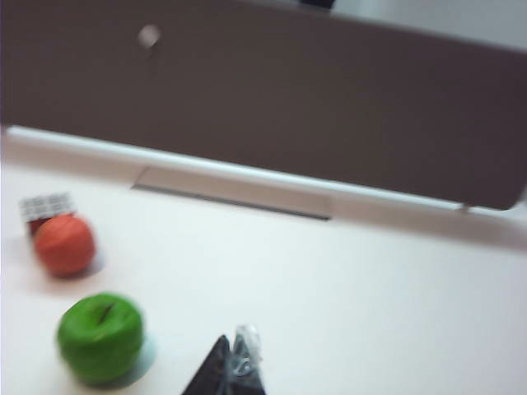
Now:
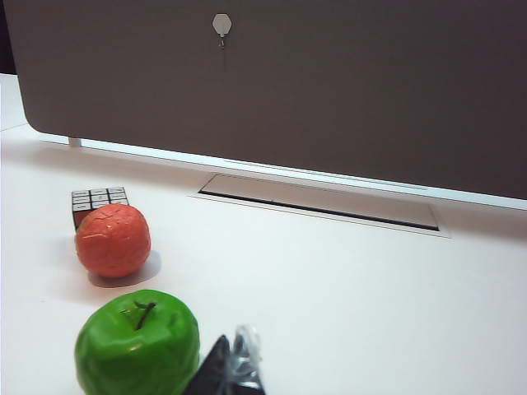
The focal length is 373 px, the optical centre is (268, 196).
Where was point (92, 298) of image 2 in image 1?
[51, 292]
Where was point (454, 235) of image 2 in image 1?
[342, 224]
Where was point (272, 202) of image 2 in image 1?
[199, 195]
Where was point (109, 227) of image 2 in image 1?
[63, 237]
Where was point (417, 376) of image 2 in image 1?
[295, 336]
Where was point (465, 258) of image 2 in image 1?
[345, 244]
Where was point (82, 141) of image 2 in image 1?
[14, 128]
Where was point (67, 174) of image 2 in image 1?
[2, 168]
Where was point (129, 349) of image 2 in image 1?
[97, 338]
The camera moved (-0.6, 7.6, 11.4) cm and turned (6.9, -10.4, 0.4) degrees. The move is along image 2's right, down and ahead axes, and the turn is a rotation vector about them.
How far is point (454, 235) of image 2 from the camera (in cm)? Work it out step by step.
In image 1: (342, 224)
Lens distortion: small
With the camera's turn undone = (342, 224) rotated by (-6.9, 10.4, -0.4) degrees = (418, 272)
Disparity in y = 272 - 235 = 37 px
Pixels from centre = 272 - 196 = 76 px
Depth = (focal length * move down - pixels from centre * move ahead) / disparity = (373 * 7.6 - 76 * 11.4) / 37 = (2834.8 - 866.4) / 37 = 1968.4 / 37 = 53.2 cm
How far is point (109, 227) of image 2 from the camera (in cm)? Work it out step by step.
In image 1: (63, 237)
Lens distortion: small
With the camera's turn undone = (63, 237) rotated by (-6.9, 10.4, -0.4) degrees = (141, 280)
Disparity in y = 280 - 227 = 53 px
Pixels from centre = 280 - 196 = 84 px
Depth = (focal length * move down - pixels from centre * move ahead) / disparity = (373 * 7.6 - 84 * 11.4) / 53 = (2834.8 - 957.6) / 53 = 1877.2 / 53 = 35.4 cm
